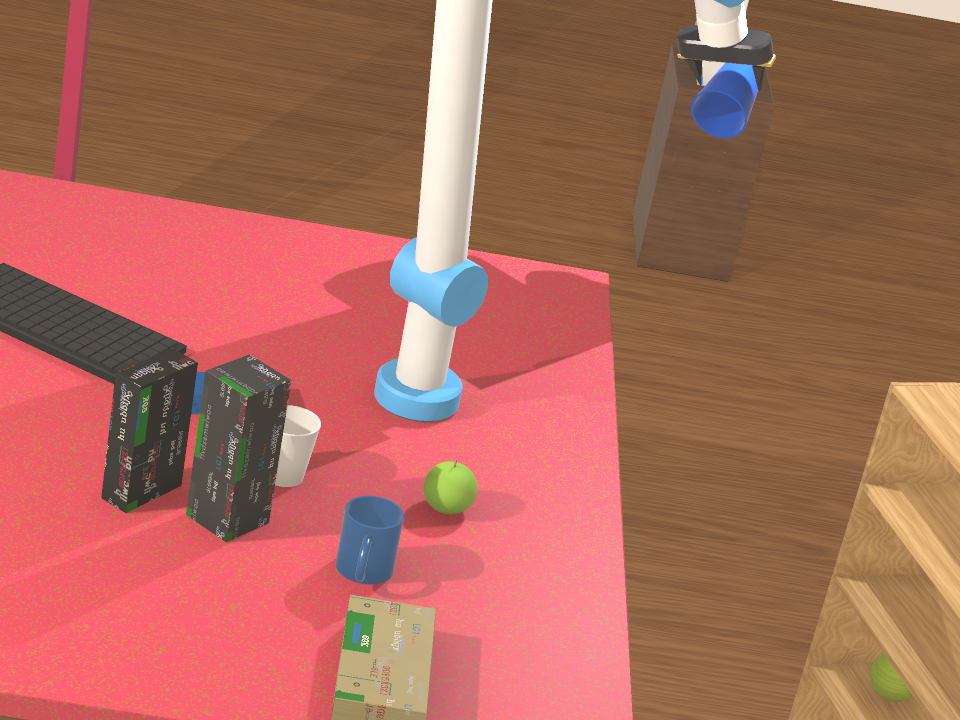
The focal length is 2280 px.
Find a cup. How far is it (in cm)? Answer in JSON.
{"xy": [726, 101], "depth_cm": 318.3}
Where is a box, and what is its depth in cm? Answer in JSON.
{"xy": [237, 447], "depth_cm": 252.8}
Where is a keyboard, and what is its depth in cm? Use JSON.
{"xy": [74, 326], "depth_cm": 291.8}
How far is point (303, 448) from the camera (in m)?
2.681
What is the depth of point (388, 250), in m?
3.304
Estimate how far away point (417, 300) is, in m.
2.837
